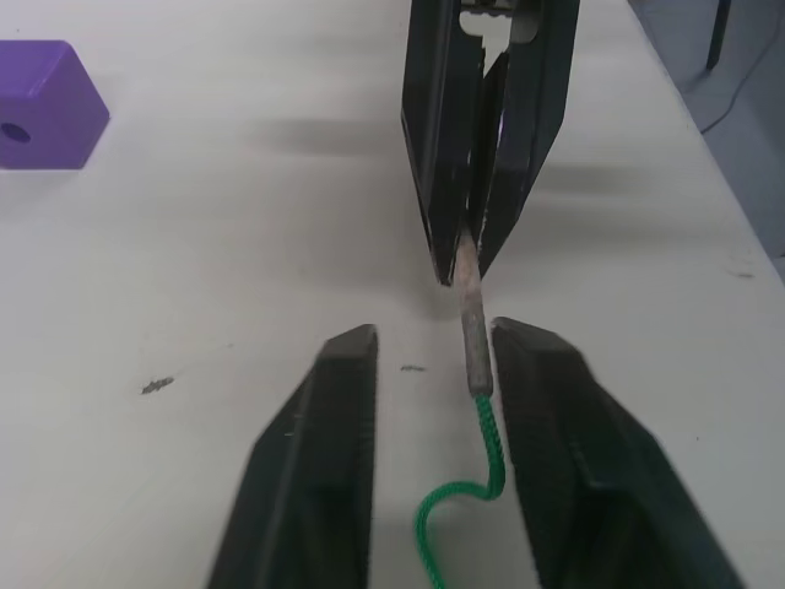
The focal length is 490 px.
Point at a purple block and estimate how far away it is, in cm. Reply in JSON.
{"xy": [53, 109], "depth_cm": 14.6}
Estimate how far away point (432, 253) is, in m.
0.110
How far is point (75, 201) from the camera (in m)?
0.154
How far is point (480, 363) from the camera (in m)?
0.092
